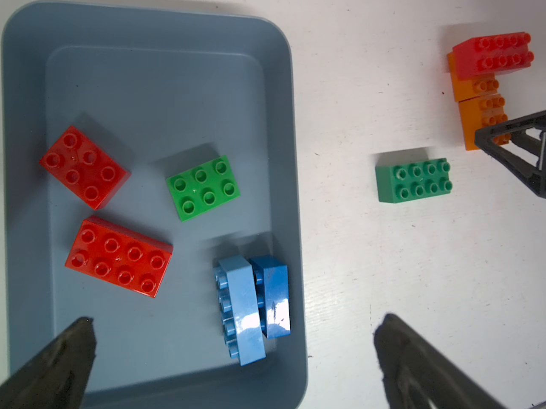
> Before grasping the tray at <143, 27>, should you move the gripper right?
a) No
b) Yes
a
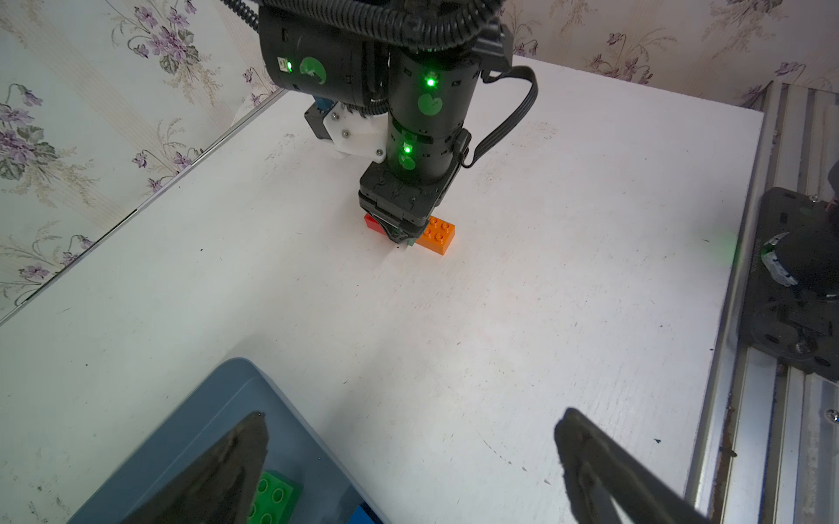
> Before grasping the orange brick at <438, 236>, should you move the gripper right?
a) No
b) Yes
b
